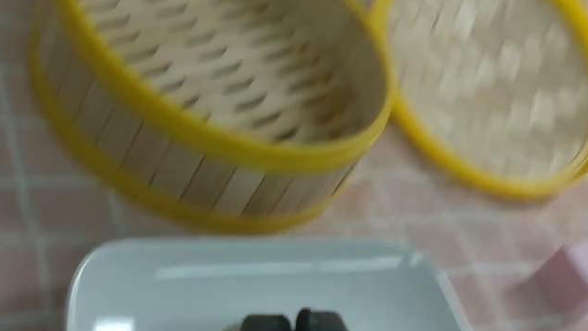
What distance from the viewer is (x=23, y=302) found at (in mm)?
390

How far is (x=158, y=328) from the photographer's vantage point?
0.407 metres

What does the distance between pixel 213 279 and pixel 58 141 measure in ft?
0.383

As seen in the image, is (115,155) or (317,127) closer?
(115,155)

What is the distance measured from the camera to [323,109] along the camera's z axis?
1.789ft

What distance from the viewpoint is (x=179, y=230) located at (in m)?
0.465

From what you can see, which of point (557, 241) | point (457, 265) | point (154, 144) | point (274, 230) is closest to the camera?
point (154, 144)

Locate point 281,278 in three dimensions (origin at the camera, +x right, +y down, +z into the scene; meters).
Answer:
(-0.007, 0.062, 0.466)

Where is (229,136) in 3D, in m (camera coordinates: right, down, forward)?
(-0.033, -0.015, 0.431)

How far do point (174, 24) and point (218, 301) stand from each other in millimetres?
193

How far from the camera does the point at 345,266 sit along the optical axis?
19.44 inches

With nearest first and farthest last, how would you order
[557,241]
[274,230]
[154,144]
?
1. [154,144]
2. [274,230]
3. [557,241]

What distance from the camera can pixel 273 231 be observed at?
49.3 cm

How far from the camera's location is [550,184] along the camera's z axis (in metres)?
0.634

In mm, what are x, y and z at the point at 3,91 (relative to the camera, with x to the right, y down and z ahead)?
(-163, -42, 468)

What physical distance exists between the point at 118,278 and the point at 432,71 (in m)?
0.362

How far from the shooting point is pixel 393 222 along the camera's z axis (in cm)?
55.4

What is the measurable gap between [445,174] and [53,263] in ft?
1.014

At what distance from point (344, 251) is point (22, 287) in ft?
0.609

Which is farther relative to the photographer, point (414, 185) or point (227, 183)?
point (414, 185)

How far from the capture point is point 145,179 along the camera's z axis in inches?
17.77

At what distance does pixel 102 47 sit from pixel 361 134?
15.4 cm
